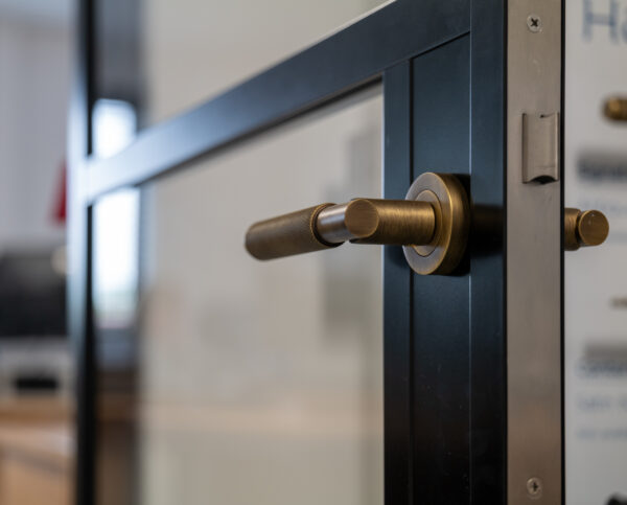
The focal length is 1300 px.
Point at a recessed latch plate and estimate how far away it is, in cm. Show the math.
Pixel: (540, 147)
Edge pixels: (539, 181), (541, 114)
Apparent size = √((541 − 539)² + (181 − 114)²) = 67 px
True size ≈ 3.2 cm
Depth = focal length × true size / apparent size = 1300 × 3.2 / 67 = 62.1 cm
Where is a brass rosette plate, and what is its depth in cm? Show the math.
Pixel: (445, 224)
Edge pixels: (437, 274), (444, 174)
Apparent size = √((444 − 437)² + (274 − 174)²) = 100 px
True size ≈ 5.2 cm
Depth = focal length × true size / apparent size = 1300 × 5.2 / 100 = 67.6 cm
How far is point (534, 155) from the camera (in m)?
0.632
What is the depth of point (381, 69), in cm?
75.6
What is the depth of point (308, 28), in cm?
88.6
